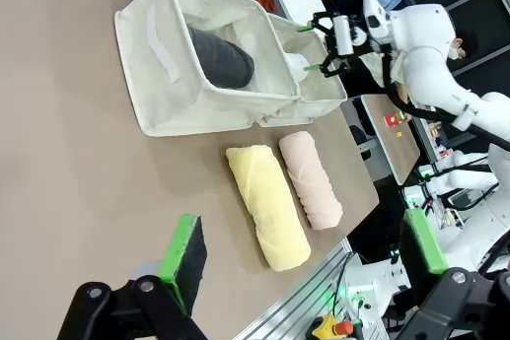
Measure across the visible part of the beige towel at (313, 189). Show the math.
Physical size ≈ 21.6 cm
Opposite edges: (291, 134), (330, 228)
Apparent size = sqrt((330 - 291)^2 + (228 - 134)^2) = 102 px
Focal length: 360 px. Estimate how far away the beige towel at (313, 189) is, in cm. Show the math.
Distance = focal length * physical size / apparent size = 360 * 21.6 / 102 = 76.2 cm
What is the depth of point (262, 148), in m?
0.601
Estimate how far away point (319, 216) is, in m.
0.731
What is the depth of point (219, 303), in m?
0.455
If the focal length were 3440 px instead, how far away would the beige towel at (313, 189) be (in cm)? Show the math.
Distance = focal length * physical size / apparent size = 3440 * 21.6 / 102 = 728.5 cm
